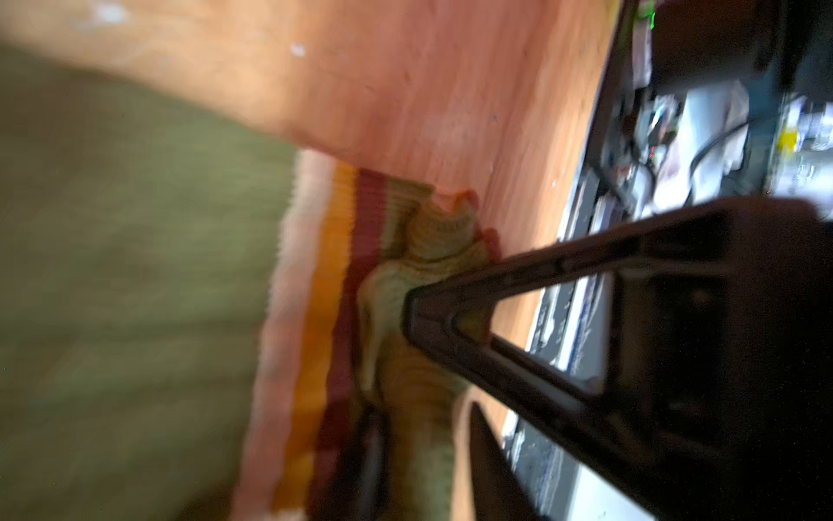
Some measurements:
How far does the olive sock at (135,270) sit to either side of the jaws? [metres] 0.059 metres to the left
